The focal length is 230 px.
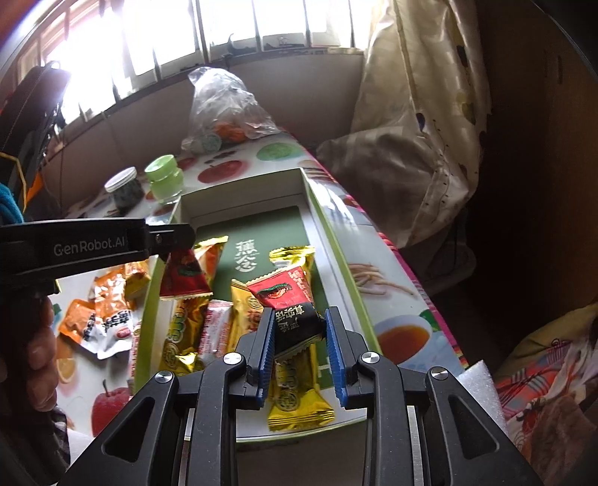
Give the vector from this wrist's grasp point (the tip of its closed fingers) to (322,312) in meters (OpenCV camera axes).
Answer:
(0.016, 0.005, 0.031)

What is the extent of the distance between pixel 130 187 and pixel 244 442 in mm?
421

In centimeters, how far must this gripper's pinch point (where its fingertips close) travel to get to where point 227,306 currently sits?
5.5

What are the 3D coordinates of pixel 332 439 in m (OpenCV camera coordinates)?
(0.019, 0.103, 0.096)

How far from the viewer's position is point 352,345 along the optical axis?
0.289ft

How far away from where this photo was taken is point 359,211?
242mm

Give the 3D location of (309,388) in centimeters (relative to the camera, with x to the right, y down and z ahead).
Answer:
(0.6, 7.4, 11.2)

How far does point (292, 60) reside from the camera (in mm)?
452

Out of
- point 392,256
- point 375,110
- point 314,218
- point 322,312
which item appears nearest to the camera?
point 322,312

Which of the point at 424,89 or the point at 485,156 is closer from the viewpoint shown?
the point at 424,89

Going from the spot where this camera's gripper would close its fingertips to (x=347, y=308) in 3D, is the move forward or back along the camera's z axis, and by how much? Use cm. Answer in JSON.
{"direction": "forward", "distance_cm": 2.8}

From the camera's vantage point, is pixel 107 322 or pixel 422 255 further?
pixel 422 255

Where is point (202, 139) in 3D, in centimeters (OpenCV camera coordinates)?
(-21.3, -25.7, 43.6)

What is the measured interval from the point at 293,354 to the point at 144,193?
1.353ft

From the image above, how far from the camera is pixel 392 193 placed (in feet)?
1.617

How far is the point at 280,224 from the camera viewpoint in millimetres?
232

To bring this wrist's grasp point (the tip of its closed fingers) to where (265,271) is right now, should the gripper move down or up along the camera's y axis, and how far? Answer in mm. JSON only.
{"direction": "up", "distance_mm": 23}

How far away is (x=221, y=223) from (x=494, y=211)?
0.720 meters

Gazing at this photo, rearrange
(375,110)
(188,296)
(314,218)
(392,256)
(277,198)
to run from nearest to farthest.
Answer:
(188,296) < (392,256) < (314,218) < (277,198) < (375,110)

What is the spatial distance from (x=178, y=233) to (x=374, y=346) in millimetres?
139

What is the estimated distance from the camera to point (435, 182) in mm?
438

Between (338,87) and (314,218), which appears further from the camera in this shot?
(338,87)

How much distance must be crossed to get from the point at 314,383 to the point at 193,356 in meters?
0.078

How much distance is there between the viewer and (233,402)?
0.064 m

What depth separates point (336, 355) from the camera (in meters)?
0.083

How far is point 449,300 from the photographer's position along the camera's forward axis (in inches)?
24.86

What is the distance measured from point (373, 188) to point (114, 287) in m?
0.540
